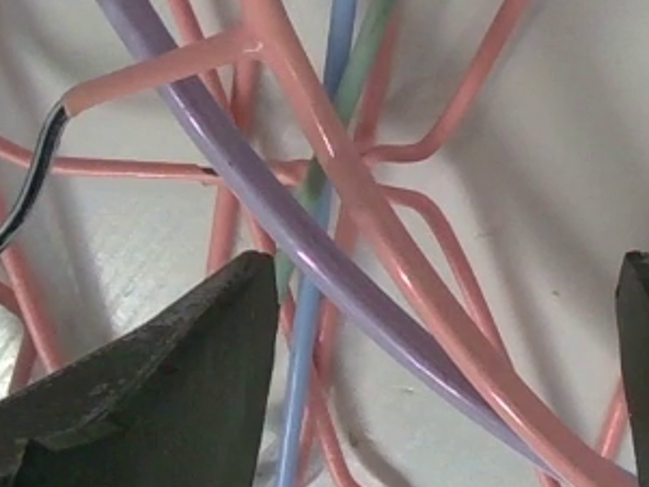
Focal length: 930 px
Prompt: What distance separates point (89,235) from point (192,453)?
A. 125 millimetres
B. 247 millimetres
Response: A

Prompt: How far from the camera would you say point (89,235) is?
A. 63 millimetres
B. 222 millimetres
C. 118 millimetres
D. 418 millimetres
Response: B

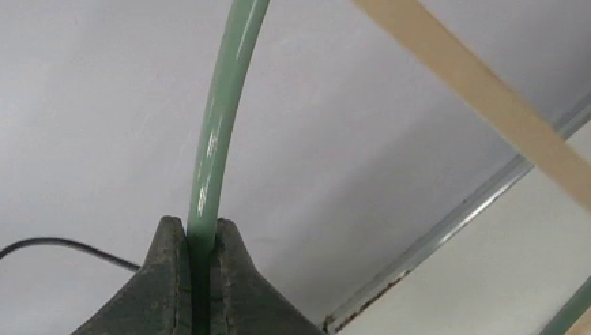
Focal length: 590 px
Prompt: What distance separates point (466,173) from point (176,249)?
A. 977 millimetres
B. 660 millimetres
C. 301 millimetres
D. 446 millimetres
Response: B

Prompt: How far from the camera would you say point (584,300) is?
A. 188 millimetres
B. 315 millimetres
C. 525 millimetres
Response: C

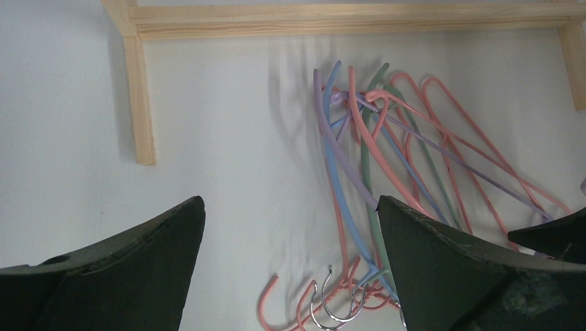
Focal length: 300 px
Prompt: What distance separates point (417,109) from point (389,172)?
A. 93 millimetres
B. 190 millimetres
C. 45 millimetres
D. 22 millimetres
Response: A

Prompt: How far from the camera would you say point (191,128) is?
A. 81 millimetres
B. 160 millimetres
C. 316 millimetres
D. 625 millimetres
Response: C

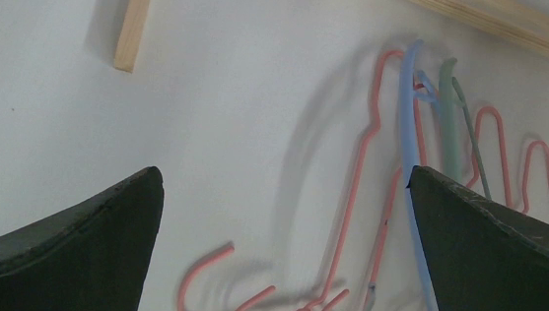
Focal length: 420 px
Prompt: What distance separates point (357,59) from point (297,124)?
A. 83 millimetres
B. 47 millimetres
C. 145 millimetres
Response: A

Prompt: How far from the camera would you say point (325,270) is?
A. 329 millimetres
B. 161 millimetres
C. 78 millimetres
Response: A

